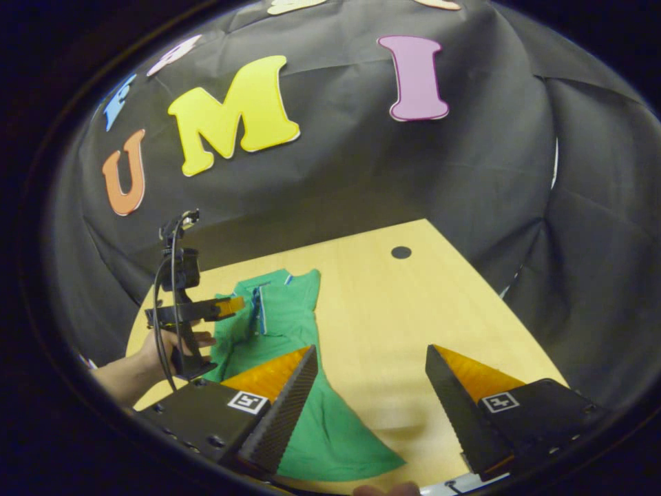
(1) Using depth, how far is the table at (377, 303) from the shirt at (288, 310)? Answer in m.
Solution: 0.197 m
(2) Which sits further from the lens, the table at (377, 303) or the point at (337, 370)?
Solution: the table at (377, 303)
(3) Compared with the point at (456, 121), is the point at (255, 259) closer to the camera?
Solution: no
